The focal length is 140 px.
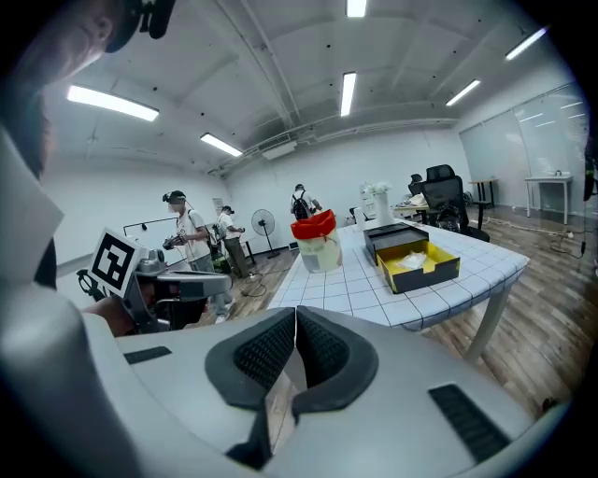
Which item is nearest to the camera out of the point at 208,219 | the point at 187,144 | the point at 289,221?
the point at 187,144

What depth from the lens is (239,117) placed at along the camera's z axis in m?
2.372

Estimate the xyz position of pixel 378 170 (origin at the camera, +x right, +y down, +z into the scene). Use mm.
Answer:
(2224, -1852, 3377)

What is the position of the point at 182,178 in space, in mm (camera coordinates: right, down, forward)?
(-2852, -1444, 2752)

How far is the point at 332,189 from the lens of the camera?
380.6cm

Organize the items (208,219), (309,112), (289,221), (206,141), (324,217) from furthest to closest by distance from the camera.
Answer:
(289,221), (208,219), (309,112), (206,141), (324,217)

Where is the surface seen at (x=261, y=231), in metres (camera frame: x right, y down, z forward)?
(-1.084, -0.153, 4.018)

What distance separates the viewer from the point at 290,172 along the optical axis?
4.002 meters

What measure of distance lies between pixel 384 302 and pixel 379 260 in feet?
0.543

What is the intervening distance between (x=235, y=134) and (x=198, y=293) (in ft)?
13.221

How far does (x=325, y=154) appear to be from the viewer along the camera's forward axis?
366.9cm

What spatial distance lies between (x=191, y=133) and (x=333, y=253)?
3.609 meters

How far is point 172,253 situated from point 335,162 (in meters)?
4.469

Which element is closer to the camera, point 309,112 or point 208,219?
point 309,112

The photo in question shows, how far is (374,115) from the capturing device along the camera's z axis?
2843 mm

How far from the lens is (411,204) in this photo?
156.0 cm

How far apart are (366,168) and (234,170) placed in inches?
164.81

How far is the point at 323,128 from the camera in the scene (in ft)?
10.647

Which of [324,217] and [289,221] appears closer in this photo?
[324,217]

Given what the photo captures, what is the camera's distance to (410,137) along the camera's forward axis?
9.631ft

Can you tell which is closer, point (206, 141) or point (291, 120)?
point (206, 141)

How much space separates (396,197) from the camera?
3.368 m

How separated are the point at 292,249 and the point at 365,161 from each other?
10.831 ft
